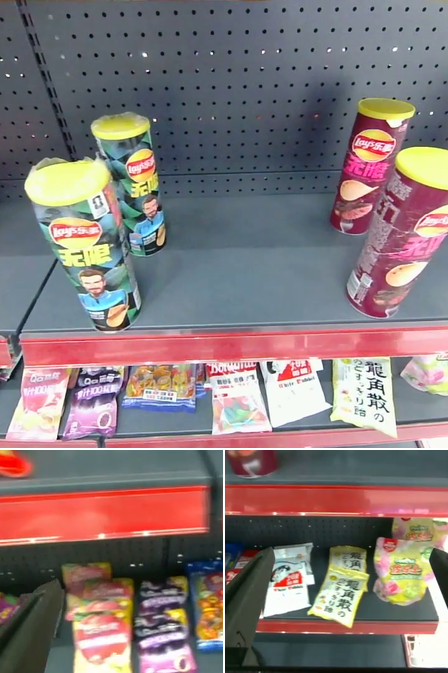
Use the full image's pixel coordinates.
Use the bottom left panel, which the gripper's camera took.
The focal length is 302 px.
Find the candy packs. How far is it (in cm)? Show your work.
Position in the image: (166, 626)
Edges: (134, 633), (188, 627)
Apparent span = sqrt((188 - 134)**2 + (633 - 627)**2) = 54 px
Physical span ~ 11.4 cm
Depth = focal length * physical span / apparent span = 302 * 11.4 / 54 = 63.8 cm
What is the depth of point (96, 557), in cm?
69.7
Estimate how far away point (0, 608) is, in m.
0.68
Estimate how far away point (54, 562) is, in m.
0.69
